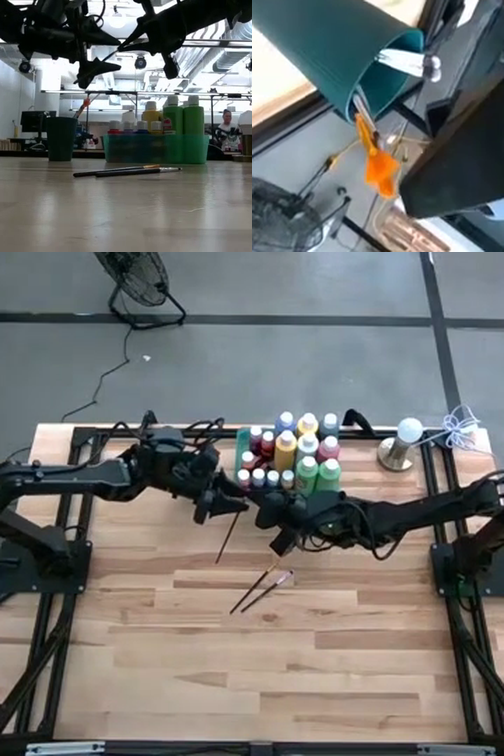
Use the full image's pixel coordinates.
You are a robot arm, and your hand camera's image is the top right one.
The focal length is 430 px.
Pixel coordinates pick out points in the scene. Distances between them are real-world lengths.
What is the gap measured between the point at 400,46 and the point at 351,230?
3749 mm

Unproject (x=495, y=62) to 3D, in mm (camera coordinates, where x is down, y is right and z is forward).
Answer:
(-582, 1028, 3788)

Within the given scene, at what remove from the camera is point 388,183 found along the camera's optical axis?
27.8cm

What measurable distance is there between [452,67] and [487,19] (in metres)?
0.54

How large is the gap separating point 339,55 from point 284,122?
189 millimetres

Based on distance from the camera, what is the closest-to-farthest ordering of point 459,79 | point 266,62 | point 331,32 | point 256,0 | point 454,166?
1. point 454,166
2. point 331,32
3. point 256,0
4. point 266,62
5. point 459,79

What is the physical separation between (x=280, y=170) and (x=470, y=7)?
2.19 metres

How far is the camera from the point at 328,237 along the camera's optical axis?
3.85 meters

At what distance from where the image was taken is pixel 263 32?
0.34 m

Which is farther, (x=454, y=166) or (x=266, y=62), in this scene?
(x=266, y=62)

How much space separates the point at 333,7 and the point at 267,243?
1.66m

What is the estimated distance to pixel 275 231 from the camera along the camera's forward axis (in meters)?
1.88

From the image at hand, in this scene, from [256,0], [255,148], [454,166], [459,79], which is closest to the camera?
[454,166]

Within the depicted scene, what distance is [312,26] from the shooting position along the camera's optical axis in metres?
0.31

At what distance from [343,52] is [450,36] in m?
0.39

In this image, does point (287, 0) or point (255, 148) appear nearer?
point (287, 0)

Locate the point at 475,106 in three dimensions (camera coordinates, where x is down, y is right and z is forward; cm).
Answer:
(-0.7, 3.3, 14.7)

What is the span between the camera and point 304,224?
77.48 inches

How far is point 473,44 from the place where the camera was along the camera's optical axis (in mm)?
3864

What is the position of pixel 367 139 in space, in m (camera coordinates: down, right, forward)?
(0.009, -0.006, 0.289)

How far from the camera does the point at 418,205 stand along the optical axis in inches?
4.84

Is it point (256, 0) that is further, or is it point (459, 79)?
point (459, 79)

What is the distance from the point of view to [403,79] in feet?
1.18
